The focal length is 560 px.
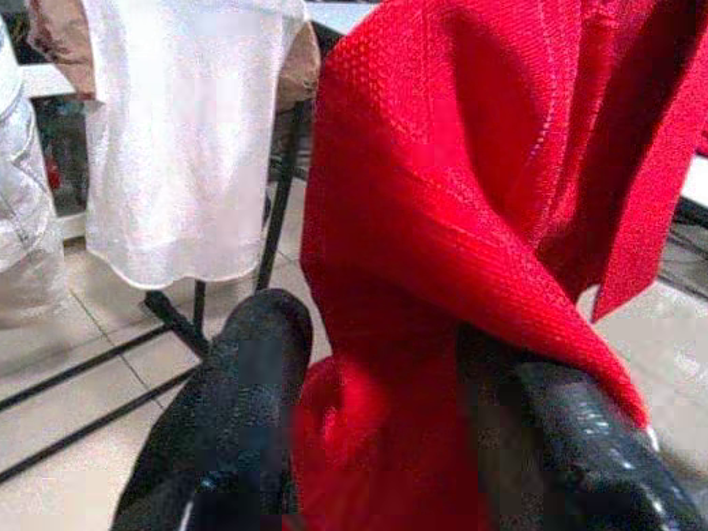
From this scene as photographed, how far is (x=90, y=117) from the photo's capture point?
2.604 feet

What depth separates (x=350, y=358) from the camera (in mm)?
97

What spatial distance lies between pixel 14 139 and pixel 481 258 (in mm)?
609

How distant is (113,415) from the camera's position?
0.92 m

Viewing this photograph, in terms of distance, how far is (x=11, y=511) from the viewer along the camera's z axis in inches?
30.86

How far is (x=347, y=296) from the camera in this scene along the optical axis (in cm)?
9.2

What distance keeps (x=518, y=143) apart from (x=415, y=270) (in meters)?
0.02

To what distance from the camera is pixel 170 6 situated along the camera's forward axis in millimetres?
743

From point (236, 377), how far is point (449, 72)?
48 mm

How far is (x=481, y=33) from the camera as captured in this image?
74 mm

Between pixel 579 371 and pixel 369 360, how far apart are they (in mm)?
38

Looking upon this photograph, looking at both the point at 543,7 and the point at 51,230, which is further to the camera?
the point at 51,230

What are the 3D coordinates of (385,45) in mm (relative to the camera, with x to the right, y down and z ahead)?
(4, -27, 70)

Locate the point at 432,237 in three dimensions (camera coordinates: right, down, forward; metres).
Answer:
(0.010, -0.003, 0.069)

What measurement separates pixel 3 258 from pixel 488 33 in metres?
0.68

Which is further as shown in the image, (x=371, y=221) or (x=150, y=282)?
(x=150, y=282)

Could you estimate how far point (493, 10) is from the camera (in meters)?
0.07

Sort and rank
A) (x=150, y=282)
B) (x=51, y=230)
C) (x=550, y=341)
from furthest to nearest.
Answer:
(x=150, y=282)
(x=51, y=230)
(x=550, y=341)

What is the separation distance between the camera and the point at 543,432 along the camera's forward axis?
0.200 feet

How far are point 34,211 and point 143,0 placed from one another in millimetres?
329

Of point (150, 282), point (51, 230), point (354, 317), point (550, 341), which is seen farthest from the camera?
point (150, 282)

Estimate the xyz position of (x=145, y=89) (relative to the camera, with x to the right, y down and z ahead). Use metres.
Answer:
(-0.304, -0.255, 0.794)
